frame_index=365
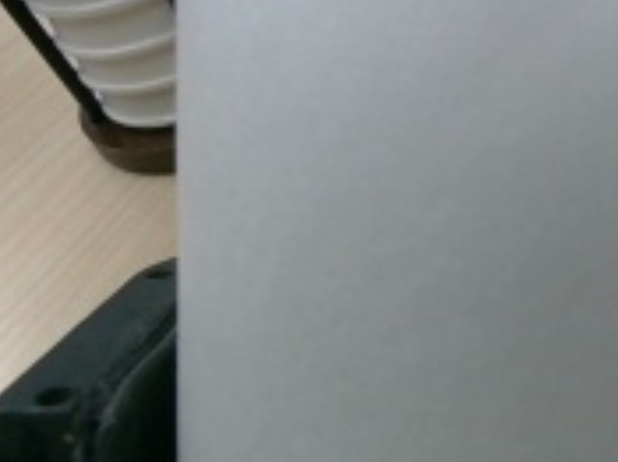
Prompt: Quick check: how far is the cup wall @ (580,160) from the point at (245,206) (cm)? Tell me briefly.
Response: It comes to 2.7 centimetres.

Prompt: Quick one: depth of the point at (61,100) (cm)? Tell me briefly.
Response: The camera is 36.3 centimetres from the point at (61,100).

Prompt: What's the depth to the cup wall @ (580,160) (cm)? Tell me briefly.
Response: 5.1 centimetres from the camera.

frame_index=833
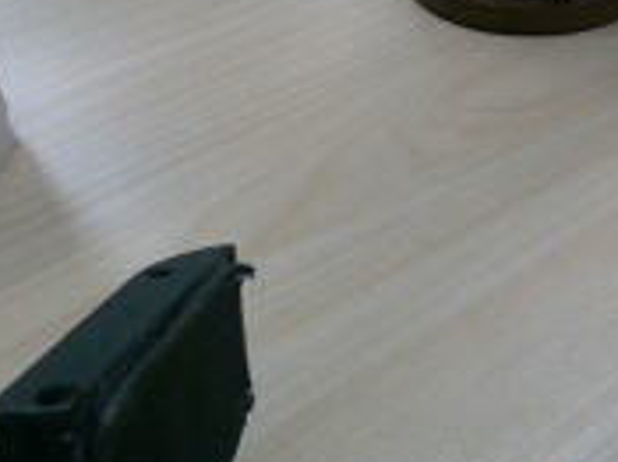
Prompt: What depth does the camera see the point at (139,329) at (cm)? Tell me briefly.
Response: The camera is 8.1 centimetres from the point at (139,329).

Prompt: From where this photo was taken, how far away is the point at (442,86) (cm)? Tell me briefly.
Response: It's 25.4 centimetres away.

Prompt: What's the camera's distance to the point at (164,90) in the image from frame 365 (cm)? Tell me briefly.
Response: The camera is 27.7 centimetres from the point at (164,90) in the image from frame 365.

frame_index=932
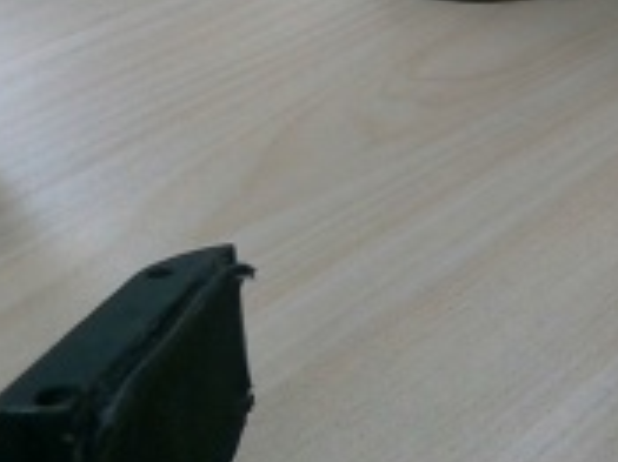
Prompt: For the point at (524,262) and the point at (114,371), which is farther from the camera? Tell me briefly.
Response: The point at (524,262) is the more distant one.

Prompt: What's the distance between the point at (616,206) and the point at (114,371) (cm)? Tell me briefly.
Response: I get 14.6 centimetres.

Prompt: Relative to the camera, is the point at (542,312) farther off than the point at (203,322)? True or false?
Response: True.

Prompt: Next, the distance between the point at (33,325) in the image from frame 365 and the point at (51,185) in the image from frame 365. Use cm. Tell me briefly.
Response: Roughly 7.3 centimetres in a straight line.

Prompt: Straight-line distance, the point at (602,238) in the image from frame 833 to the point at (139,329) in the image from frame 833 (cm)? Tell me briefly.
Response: About 14.4 centimetres apart.

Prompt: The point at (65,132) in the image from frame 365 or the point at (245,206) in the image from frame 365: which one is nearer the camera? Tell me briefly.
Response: The closer one is the point at (245,206) in the image from frame 365.

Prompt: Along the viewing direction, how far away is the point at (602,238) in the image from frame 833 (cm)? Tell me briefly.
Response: 19.1 centimetres from the camera.

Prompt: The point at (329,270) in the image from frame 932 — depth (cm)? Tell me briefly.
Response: Maybe 18.6 centimetres.

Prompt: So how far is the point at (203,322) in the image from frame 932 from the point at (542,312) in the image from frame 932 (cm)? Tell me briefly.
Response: Estimated: 9.9 centimetres.

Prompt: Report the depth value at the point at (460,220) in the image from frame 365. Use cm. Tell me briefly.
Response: I'd say 5.4 centimetres.

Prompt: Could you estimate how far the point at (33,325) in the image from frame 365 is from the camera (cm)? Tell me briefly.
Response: Its depth is about 26.5 centimetres.

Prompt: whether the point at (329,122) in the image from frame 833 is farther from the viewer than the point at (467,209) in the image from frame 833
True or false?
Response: True.

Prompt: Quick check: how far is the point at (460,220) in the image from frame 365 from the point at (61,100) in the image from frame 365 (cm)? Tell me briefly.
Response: Around 33.4 centimetres.

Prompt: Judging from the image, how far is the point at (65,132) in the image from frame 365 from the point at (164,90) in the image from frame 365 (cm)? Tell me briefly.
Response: It comes to 8.2 centimetres.

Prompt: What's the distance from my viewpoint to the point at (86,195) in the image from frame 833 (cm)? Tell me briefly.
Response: 24.0 centimetres, roughly.

